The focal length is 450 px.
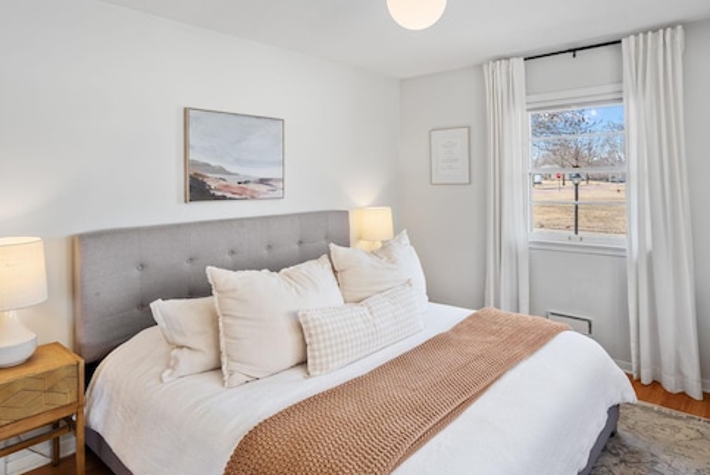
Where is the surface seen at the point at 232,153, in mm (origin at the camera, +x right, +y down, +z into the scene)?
(-796, -556, 2994)

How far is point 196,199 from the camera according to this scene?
284 centimetres

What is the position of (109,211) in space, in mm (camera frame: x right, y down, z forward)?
(-1327, -148, 2526)

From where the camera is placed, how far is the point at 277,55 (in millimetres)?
3233

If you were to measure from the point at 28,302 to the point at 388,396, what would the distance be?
5.25 ft

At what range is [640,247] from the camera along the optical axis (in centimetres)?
296

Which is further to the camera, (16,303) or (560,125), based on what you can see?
(560,125)

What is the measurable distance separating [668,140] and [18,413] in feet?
12.4

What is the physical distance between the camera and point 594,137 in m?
3.28

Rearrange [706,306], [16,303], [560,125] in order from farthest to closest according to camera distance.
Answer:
[560,125] → [706,306] → [16,303]

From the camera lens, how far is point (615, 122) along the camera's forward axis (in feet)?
10.4

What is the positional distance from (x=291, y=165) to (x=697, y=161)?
9.05ft

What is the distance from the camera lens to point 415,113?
4.20 m

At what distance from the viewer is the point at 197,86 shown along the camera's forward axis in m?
2.82

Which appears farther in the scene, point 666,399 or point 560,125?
point 560,125

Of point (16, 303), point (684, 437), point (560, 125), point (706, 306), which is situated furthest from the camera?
point (560, 125)

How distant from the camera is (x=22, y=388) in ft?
6.51

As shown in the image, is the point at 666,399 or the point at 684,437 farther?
the point at 666,399

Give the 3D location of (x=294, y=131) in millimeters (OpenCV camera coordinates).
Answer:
(-445, -799, 3380)

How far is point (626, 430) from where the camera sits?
2493 millimetres

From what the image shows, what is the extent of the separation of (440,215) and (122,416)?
291 centimetres

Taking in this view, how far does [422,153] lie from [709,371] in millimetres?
2721

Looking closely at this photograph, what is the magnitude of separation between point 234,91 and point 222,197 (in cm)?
71
